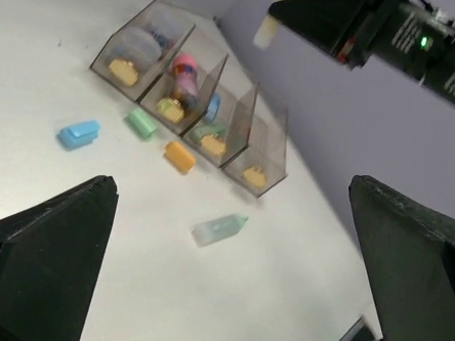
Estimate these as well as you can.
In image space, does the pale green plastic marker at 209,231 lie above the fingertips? No.
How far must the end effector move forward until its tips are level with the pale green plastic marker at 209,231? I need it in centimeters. Approximately 14.3 cm.
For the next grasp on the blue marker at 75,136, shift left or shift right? Confirmed: left.
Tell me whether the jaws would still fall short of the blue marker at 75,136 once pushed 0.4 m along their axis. No.
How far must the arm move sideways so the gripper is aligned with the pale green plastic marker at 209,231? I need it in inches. About 1.6 in to the left.
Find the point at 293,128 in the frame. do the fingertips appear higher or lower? The fingertips are lower in the frame.
